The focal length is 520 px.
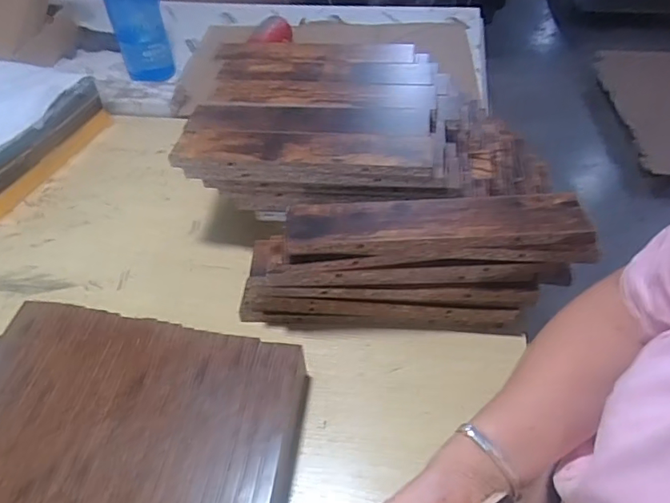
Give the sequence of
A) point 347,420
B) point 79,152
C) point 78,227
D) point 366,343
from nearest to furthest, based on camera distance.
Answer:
point 347,420
point 366,343
point 78,227
point 79,152

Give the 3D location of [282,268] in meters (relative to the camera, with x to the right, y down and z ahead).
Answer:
(-0.058, 0.019, 0.568)

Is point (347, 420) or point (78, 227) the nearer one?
point (347, 420)

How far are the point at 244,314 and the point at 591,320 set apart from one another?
0.397m

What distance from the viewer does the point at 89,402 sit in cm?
52.2

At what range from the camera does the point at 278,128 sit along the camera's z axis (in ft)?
2.171

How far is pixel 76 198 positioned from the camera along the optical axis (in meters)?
0.868

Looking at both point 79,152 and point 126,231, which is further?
point 79,152

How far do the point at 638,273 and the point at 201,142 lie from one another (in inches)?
19.32

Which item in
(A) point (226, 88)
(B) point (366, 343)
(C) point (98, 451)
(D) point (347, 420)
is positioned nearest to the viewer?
(C) point (98, 451)

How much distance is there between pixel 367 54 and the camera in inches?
30.91

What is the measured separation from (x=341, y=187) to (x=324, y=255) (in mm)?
115

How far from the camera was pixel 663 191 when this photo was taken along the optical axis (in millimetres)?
2195

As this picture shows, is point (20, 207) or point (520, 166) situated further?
point (20, 207)

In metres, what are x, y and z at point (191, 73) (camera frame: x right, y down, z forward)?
(-0.291, -0.362, 1.054)

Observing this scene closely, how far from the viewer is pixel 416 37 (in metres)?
1.269

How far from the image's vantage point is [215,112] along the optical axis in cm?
69.8

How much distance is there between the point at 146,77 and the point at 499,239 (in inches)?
38.80

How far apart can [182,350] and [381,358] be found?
22.6 cm

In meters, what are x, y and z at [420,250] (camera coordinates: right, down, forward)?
(0.089, -0.001, 0.543)

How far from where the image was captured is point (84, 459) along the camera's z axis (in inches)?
18.98

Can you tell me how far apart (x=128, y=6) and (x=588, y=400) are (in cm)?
110.3

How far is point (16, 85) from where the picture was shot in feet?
3.019
